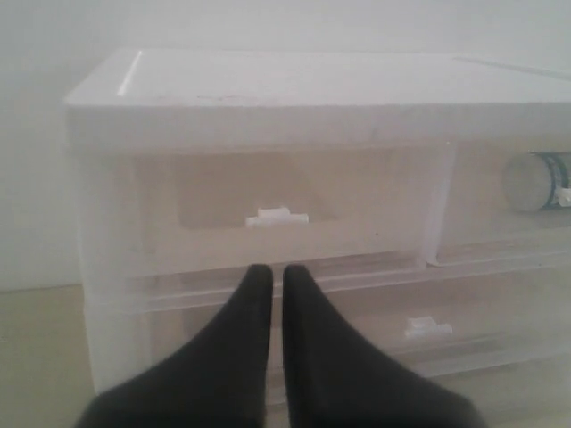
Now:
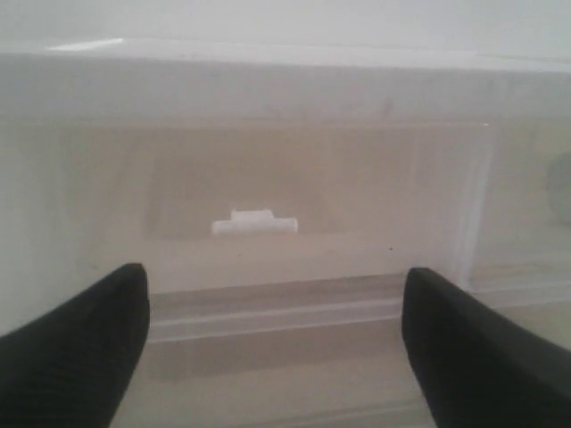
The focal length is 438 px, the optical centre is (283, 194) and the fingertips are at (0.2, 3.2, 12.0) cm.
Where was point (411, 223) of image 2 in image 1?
[392, 214]
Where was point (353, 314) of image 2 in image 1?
[348, 283]
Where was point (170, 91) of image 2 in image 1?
[217, 128]
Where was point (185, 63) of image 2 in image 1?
[227, 108]
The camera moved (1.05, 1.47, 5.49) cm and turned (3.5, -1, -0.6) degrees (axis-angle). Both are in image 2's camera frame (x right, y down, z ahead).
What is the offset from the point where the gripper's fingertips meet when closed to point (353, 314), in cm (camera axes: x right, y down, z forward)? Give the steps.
Same point in image 1: (348, 283)
Lens distortion: small
With the camera's turn undone = (348, 283) rotated by (-3.5, 1, 0.6) degrees = (356, 312)
Parallax in x = 356 − 353 = 3 px, too small to triangulate
Depth ≈ 18.2 cm
Right of the camera = (x − centre x) × depth ÷ focal length = (353 − 283) × 18.2 ÷ 438 = 2.9 cm
Down from the camera = (y − centre y) × depth ÷ focal length = (314 − 194) × 18.2 ÷ 438 = 5.0 cm
From the fingertips = (right, down, depth) − fingertips = (2.9, 5.0, 18.2) − (0.2, 3.2, 12.0) = (2.7, 1.8, 6.2) cm
Would the fingertips close on that exact spot? no
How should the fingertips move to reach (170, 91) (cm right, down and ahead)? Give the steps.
Same point in image 1: (217, 128)
Lens distortion: small
With the camera's turn undone = (217, 128) rotated by (-3.5, 1, 0.6) degrees = (226, 155)
Parallax in y = 155 − 91 = 64 px
Pixels from centre = 155 − 194 = -39 px
Depth = (focal length × move down − pixels from centre × move ahead) ÷ parallax = (438 × 1.47 − (-39) × 5.49) ÷ 64 = (643.86 − (-214.11)) ÷ 64 = 857.97 ÷ 64 = 13.4 cm
Right of the camera = (x − centre x) × depth ÷ focal length = (170 − 283) × 13.4 ÷ 438 = -3.5 cm
Down from the camera = (y − centre y) × depth ÷ focal length = (91 − 194) × 13.4 ÷ 438 = -3.2 cm
From the fingertips = (right, down, depth) − fingertips = (-3.5, -3.2, 13.4) − (0.2, 3.2, 12.0) = (-3.7, -6.4, 1.4) cm
Would the fingertips close on that exact spot? no
